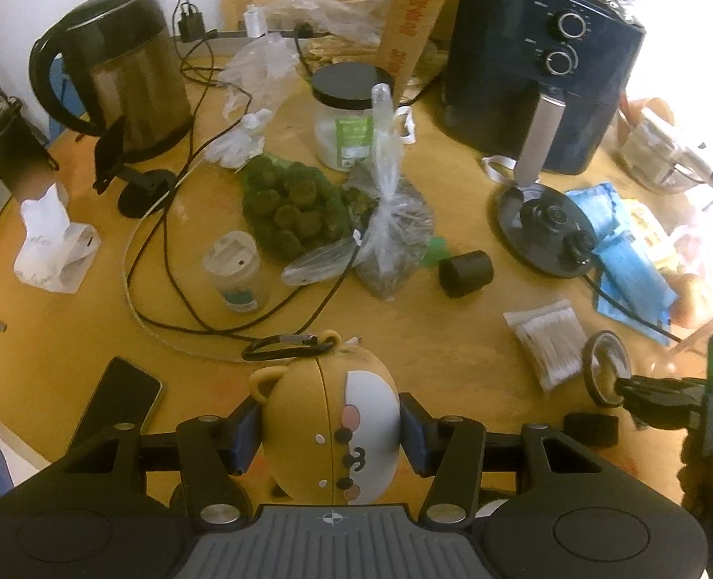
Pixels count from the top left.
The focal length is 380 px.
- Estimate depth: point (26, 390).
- 32.0cm
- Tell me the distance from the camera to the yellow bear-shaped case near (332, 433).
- 11.5cm
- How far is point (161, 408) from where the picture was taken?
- 32.8cm
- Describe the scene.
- A black gripper holds a yellow bear-shaped case with a white face over a cluttered wooden tabletop. Around it are a phone, tangled cables, a jar with a black lid, plastic bags and a pack of cotton swabs. A dark pitcher or kettle and a black air fryer stand toward the back.
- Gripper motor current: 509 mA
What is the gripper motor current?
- 509 mA
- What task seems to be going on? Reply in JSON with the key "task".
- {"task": "gripping a yellow bear-shaped case above a cluttered table"}
